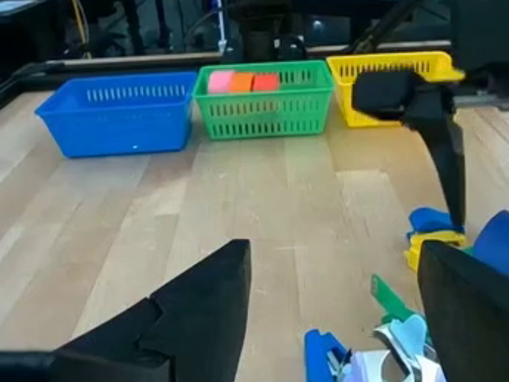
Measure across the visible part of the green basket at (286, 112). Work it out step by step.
Physical size ≈ 13.7 cm
Edge pixels: (198, 104), (329, 96)
Apparent size = √((329 − 198)² + (104 − 96)²) = 131 px
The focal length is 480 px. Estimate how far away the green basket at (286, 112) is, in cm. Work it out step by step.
Distance = focal length × physical size ÷ apparent size = 480 × 13.7 ÷ 131 = 50.2 cm
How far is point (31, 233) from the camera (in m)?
0.387
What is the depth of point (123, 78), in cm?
57.5
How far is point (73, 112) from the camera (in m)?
0.470
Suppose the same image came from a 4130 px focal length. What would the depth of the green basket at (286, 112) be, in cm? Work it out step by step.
Distance = focal length × physical size ÷ apparent size = 4130 × 13.7 ÷ 131 = 431.9 cm
